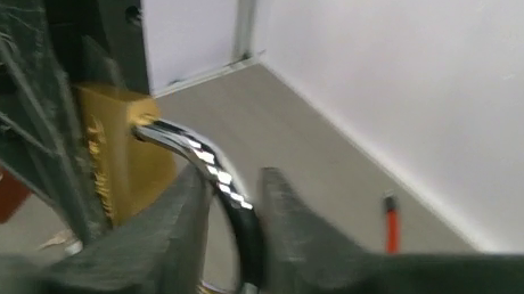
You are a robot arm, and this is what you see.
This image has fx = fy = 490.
To bring the tool in line with the small brass padlock seen at (133, 164), nudge it left.
From where the picture was taken, the small brass padlock seen at (133, 164) is about 0.148 meters away.
